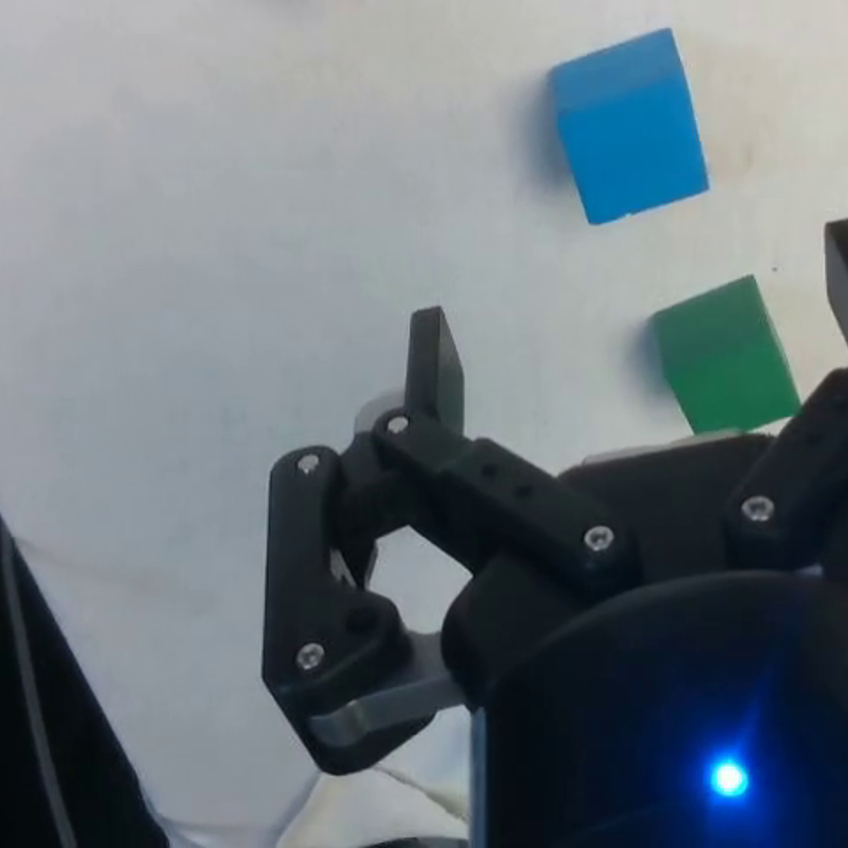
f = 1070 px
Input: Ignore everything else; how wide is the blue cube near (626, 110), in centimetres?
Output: Probably around 4.9 cm.
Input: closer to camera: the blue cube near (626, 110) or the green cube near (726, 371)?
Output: The closer one is the blue cube.
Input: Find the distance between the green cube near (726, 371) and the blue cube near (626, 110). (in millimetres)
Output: 131 mm or so.
